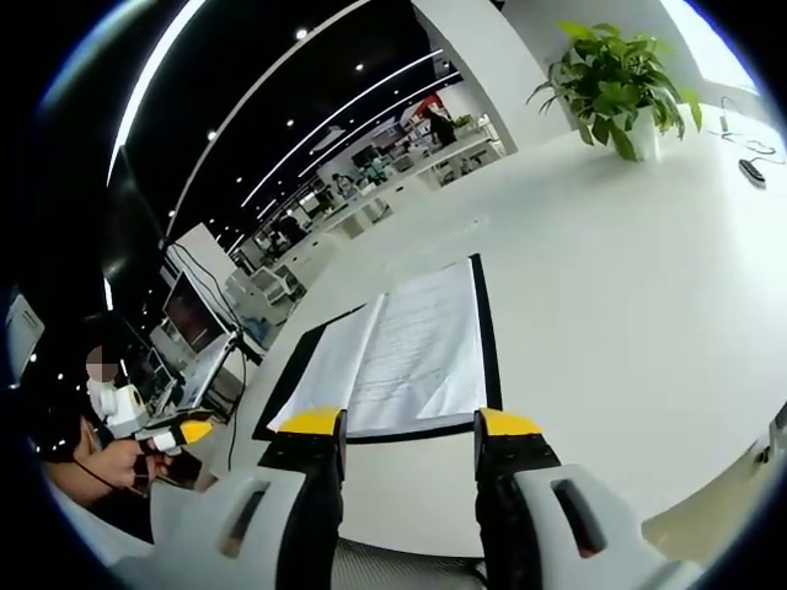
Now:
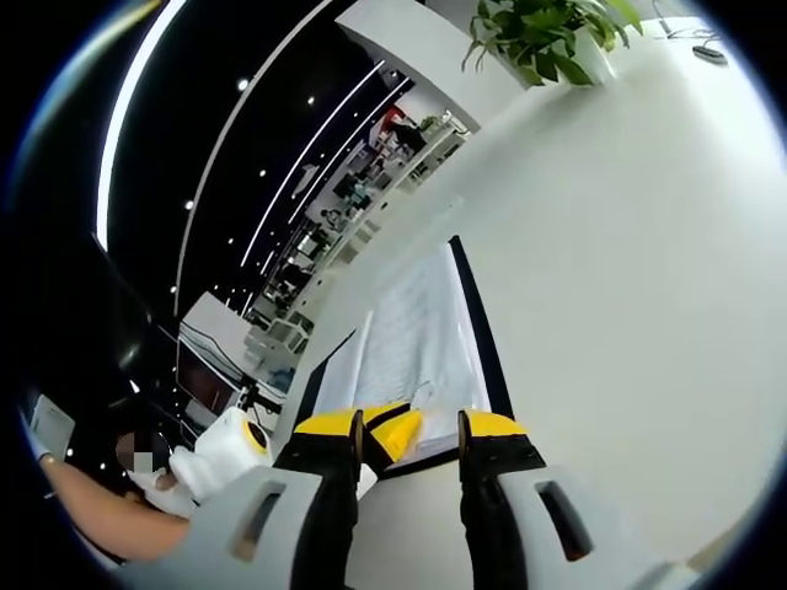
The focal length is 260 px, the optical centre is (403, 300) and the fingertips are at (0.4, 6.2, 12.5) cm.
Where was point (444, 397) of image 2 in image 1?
[451, 386]
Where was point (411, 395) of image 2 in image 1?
[417, 377]
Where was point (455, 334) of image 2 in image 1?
[467, 340]
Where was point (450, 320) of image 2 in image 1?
[464, 327]
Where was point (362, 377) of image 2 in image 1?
[368, 353]
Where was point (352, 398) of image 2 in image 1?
[356, 369]
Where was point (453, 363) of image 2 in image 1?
[462, 362]
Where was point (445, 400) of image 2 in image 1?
[452, 388]
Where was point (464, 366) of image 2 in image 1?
[471, 367]
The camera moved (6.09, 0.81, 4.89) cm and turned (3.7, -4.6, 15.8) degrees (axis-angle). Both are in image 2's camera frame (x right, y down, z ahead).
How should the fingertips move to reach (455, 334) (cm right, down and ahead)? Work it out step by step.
Same point in image 1: (467, 340)
Lens distortion: small
Without the rotation = (467, 340) rotated by (-3.7, 4.6, -15.8) degrees = (501, 336)
Shift in x = 501 - 455 = 46 px
Pixels from centre = 501 - 403 = 98 px
Depth = (focal length * move right - pixels from centre * move ahead) / shift = (260 * 6.09 - 98 * 4.89) / 46 = (1583.4 - 479.22) / 46 = 1104.18 / 46 = 24.0 cm
Right of the camera = (x - centre x) * depth / focal length = (455 - 403) * 24.0 / 260 = 4.8 cm
Down from the camera = (y - centre y) * depth / focal length = (334 - 300) * 24.0 / 260 = 3.1 cm
Offset = (right, down, depth) - fingertips = (4.8, 3.1, 24.0) - (0.4, 6.2, 12.5) = (4.4, -3.1, 11.5) cm
Would closing now pinch that exact spot? no
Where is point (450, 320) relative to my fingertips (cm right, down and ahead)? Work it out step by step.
Same point in image 1: (464, 327)
Lens distortion: small
Without the rotation = (464, 327) rotated by (-3.7, 4.6, -15.8) degrees = (494, 324)
Shift in x = 494 - 450 = 44 px
Pixels from centre = 494 - 403 = 91 px
Depth = (focal length * move right - pixels from centre * move ahead) / shift = (260 * 6.09 - 91 * 4.89) / 44 = (1583.4 - 444.99) / 44 = 1138.41 / 44 = 25.9 cm
Right of the camera = (x - centre x) * depth / focal length = (450 - 403) * 25.9 / 260 = 4.7 cm
Down from the camera = (y - centre y) * depth / focal length = (320 - 300) * 25.9 / 260 = 2.0 cm
Offset = (right, down, depth) - fingertips = (4.7, 2.0, 25.9) - (0.4, 6.2, 12.5) = (4.3, -4.2, 13.4) cm
Would closing now pinch that exact spot? no
